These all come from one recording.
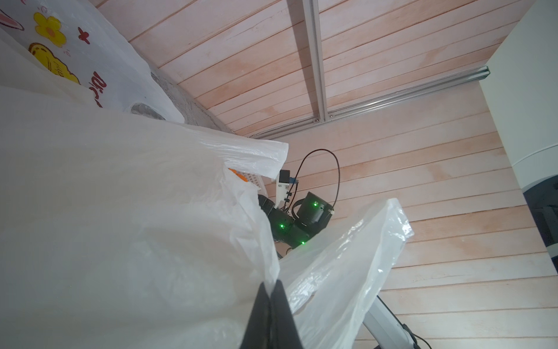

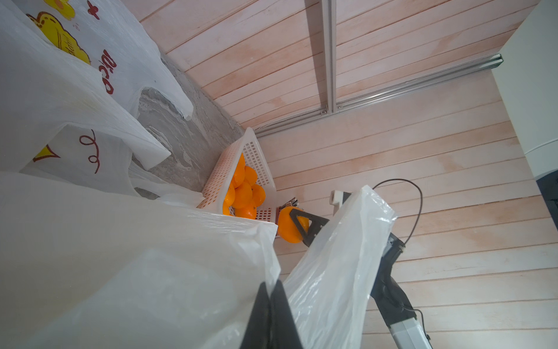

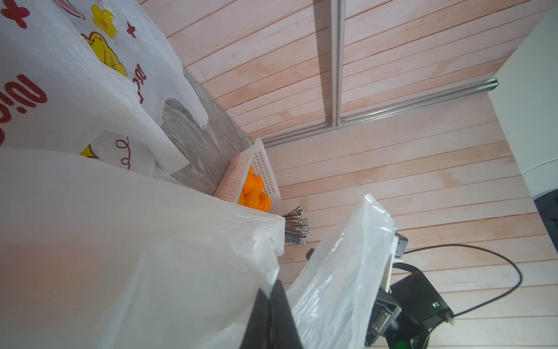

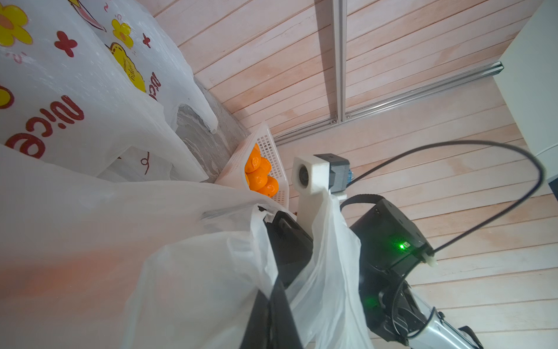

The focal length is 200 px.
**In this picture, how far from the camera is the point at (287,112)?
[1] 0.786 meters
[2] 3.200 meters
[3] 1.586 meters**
1

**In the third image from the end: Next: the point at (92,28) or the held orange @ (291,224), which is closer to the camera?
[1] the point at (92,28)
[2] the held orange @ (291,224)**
1

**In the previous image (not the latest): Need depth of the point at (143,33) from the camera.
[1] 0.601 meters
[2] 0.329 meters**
2

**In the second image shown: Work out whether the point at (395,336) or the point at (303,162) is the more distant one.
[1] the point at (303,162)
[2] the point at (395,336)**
1

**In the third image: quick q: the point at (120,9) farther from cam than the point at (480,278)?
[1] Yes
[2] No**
2

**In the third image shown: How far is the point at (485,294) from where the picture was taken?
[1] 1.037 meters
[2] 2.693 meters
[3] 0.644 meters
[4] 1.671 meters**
3

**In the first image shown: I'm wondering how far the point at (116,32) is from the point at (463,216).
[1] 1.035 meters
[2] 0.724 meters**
1

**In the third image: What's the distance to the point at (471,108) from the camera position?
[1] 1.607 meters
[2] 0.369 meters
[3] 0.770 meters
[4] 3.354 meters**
3

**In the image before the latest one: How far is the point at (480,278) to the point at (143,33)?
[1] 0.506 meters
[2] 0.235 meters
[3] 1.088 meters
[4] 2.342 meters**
3

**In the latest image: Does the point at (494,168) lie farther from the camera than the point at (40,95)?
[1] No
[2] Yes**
2

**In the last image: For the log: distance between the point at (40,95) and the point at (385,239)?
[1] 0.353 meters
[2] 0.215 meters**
1

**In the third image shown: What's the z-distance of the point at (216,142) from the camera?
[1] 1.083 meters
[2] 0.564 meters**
2

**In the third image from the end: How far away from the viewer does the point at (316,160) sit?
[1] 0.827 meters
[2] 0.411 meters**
1

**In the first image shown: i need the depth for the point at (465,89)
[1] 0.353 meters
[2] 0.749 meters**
2

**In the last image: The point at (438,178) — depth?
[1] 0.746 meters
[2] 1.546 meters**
1

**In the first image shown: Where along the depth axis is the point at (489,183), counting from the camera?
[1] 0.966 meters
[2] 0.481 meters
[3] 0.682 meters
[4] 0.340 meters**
3

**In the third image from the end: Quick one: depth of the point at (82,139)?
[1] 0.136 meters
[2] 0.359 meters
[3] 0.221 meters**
3

